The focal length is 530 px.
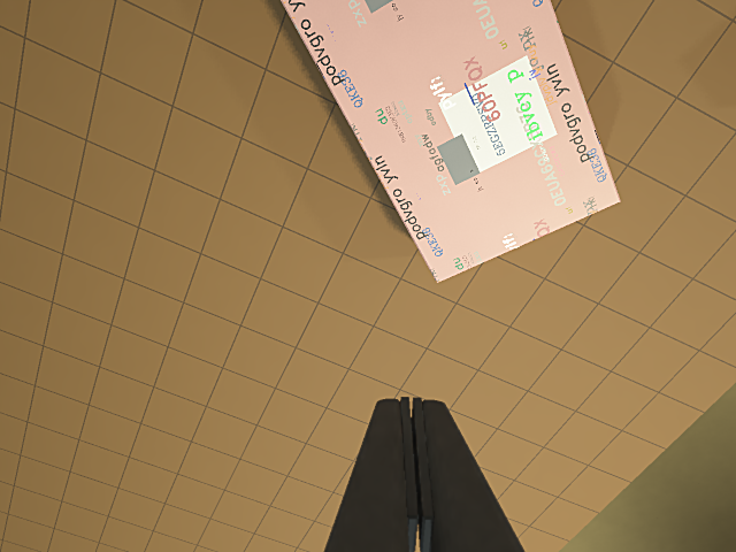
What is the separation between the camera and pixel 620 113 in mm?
277

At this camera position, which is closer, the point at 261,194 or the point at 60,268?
the point at 261,194

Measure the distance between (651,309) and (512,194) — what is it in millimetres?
140

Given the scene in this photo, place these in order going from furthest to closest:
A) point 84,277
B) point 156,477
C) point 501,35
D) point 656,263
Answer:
1. point 156,477
2. point 84,277
3. point 656,263
4. point 501,35

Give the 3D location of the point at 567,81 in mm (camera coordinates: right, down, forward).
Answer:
(89, -87, 236)

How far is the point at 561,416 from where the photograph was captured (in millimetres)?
375

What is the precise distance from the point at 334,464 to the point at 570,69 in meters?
0.315

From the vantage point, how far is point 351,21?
0.229m

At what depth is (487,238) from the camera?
274 mm

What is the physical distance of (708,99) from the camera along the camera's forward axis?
271mm

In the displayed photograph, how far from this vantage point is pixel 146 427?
1.306 feet

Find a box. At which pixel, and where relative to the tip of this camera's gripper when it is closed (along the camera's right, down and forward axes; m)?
(462, 117), offset (0.034, -0.108, 0.111)

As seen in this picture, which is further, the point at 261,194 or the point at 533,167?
the point at 261,194

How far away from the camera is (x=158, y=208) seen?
314 millimetres

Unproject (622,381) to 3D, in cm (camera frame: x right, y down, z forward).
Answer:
(17.3, 7.1, 35.8)

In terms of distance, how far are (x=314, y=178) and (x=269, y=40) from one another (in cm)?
7.4

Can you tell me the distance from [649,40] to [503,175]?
0.323 ft

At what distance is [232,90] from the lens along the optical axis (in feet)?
0.918
